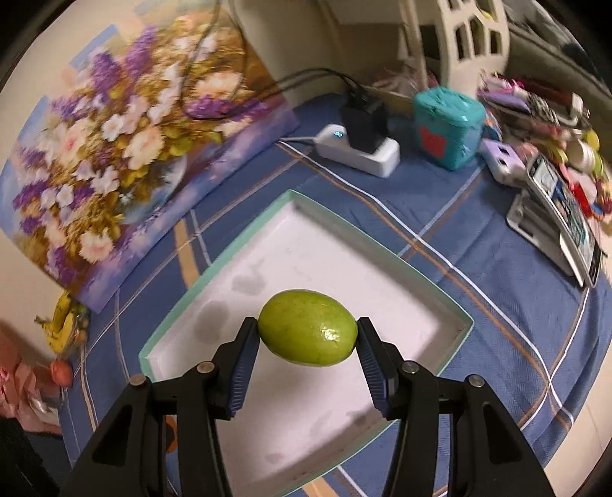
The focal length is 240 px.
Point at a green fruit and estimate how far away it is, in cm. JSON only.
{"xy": [305, 327], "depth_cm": 10.2}
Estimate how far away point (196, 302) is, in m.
0.261
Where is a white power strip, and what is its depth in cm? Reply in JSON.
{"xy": [332, 145], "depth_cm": 29.0}
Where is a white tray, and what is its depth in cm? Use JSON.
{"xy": [302, 420], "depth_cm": 17.8}
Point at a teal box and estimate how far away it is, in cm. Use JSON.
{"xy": [449, 119], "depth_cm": 18.4}
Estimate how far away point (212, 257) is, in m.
0.295
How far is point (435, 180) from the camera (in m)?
0.243
